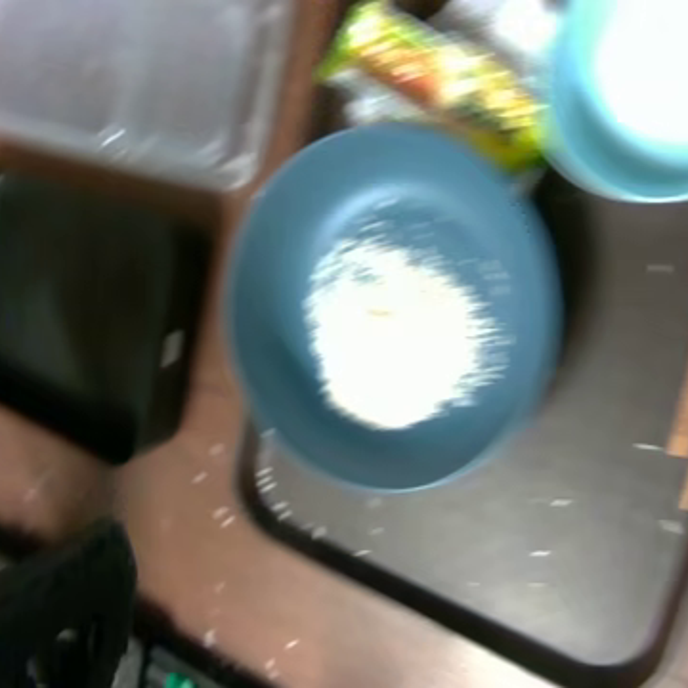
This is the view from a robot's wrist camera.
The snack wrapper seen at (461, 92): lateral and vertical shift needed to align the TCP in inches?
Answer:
right by 0.6, up by 2.2
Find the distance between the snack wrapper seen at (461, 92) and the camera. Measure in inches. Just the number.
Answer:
13.1
